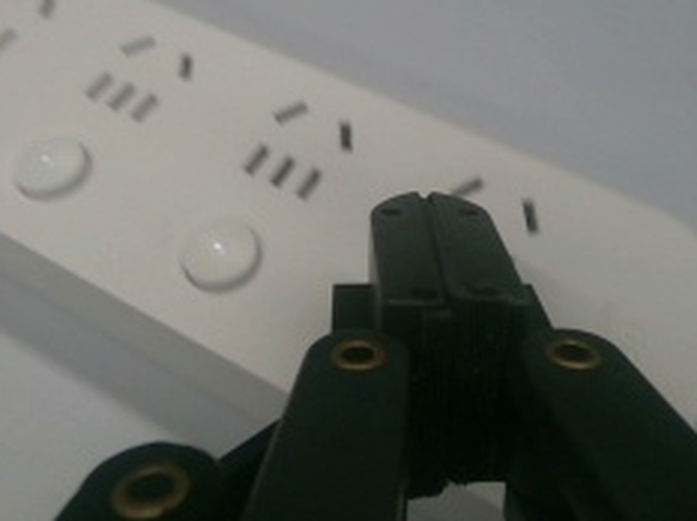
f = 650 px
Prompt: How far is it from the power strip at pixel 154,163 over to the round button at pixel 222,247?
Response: 2.6 cm

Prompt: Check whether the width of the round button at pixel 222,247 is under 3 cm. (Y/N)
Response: Y

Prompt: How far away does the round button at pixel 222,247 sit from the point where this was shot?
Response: 12.3 cm

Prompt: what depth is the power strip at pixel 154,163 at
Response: 13.4 cm

